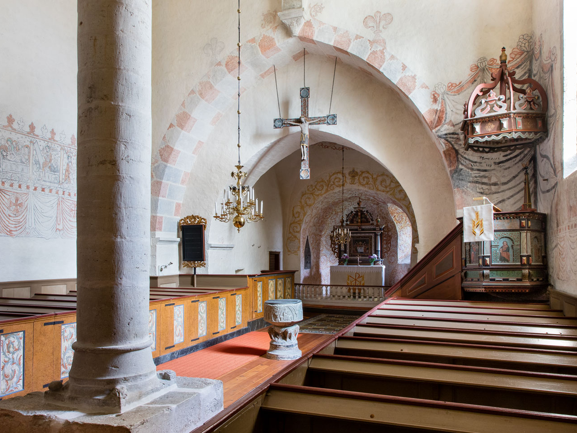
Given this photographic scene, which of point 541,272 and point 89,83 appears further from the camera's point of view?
point 541,272

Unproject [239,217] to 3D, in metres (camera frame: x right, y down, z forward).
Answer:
(-0.90, 0.01, 8.40)

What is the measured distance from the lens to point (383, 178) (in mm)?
14129

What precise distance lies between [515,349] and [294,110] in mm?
7417

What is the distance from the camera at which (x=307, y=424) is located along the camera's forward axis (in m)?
2.49

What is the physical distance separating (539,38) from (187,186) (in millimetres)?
7553

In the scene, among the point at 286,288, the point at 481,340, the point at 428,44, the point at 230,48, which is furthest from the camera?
the point at 286,288

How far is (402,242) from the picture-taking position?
57.0 ft

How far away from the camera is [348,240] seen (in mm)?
16300

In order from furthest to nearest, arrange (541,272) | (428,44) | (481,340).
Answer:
(428,44) > (541,272) > (481,340)

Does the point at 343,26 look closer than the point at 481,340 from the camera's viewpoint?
No

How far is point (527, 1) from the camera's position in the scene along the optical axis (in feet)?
24.4

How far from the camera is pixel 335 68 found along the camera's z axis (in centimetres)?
961

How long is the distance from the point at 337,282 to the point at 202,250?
6080mm

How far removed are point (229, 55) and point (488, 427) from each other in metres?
8.92

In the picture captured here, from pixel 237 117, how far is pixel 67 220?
4.37 m

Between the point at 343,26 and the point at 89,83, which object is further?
the point at 343,26

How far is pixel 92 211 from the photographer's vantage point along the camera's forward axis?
8.56ft

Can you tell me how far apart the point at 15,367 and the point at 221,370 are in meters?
2.72

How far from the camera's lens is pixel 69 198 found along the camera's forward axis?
8.24m

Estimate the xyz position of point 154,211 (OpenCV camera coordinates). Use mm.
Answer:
(-2936, -104, 9941)

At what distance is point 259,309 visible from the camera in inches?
414

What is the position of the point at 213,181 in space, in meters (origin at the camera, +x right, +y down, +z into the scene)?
(-1.76, -0.83, 10.65)
